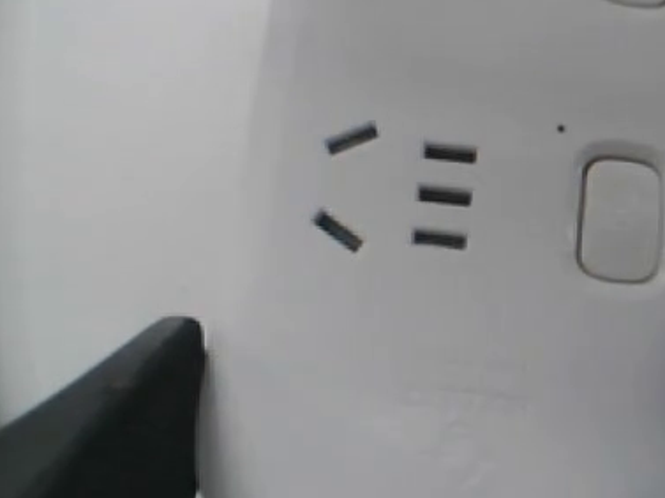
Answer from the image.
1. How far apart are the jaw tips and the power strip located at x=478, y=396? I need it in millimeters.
6
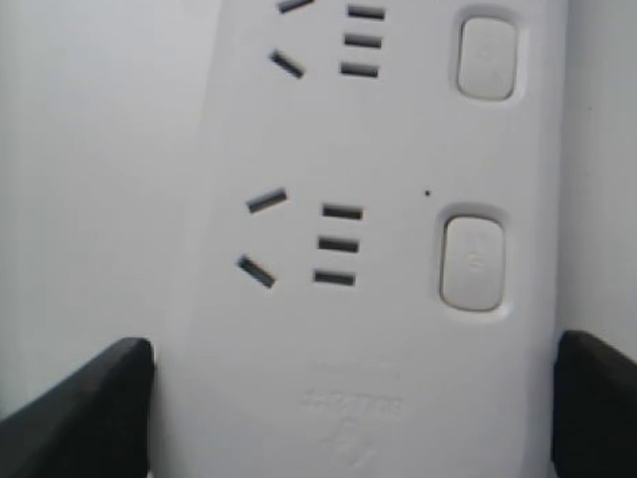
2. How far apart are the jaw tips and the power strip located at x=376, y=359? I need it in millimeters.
11
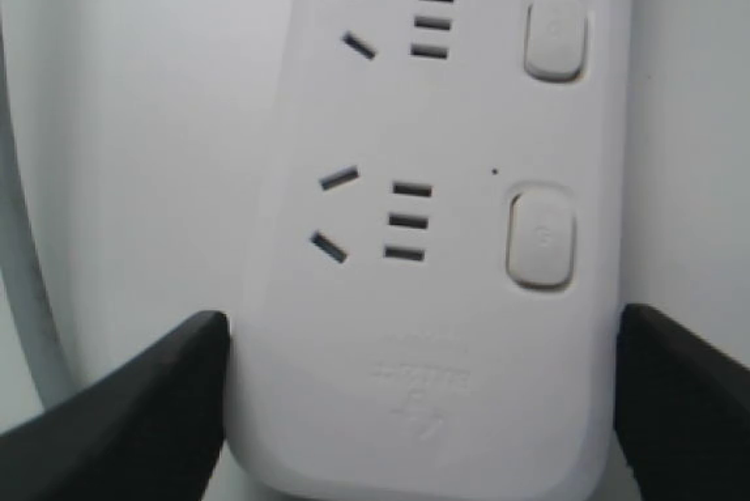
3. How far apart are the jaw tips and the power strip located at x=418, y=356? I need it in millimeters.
9
